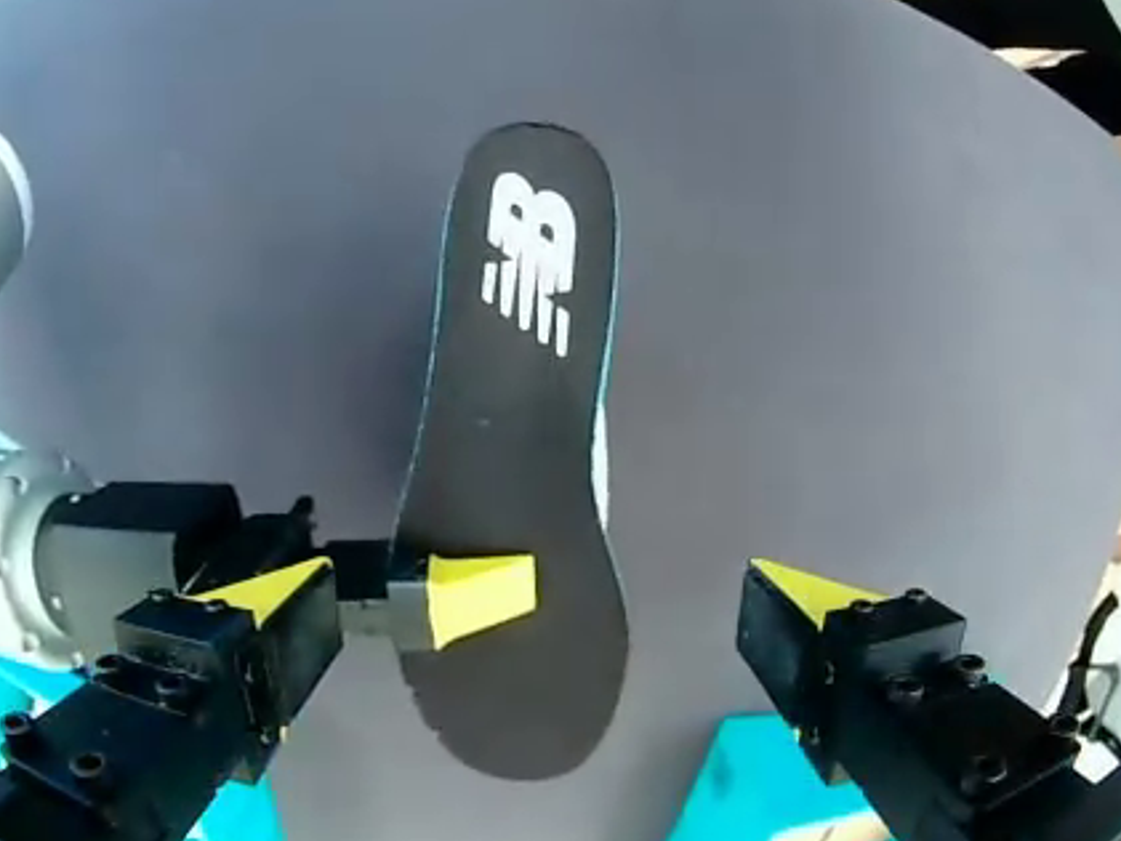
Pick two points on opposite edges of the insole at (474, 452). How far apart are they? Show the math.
True span ≈ 6.0 cm
Opposite edges: (411, 454), (592, 449)
Span in the image = √((592 − 411)² + (454 − 449)²) = 181 px
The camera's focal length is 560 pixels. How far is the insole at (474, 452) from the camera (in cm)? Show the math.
Depth = focal length × true span / span in the image = 560 × 6.0 / 181 = 18.6 cm
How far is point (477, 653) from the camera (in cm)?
18.7
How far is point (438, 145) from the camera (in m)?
0.35
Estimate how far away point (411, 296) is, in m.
0.36
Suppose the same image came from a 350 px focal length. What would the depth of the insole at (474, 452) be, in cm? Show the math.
Depth = focal length × true span / span in the image = 350 × 6.0 / 181 = 11.6 cm
